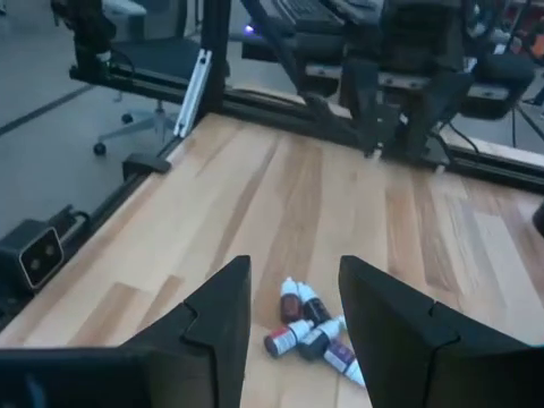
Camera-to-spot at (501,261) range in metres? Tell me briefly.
Around 0.47 m.
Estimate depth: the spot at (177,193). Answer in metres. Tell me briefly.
Estimated at 0.47 m.
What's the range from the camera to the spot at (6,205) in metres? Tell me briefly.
1.53 m.
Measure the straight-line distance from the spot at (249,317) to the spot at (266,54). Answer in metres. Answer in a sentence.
I get 0.91 m.
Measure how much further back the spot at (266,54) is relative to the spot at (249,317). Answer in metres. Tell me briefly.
Something like 0.82 m.
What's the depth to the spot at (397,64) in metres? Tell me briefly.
Depth: 0.31 m.
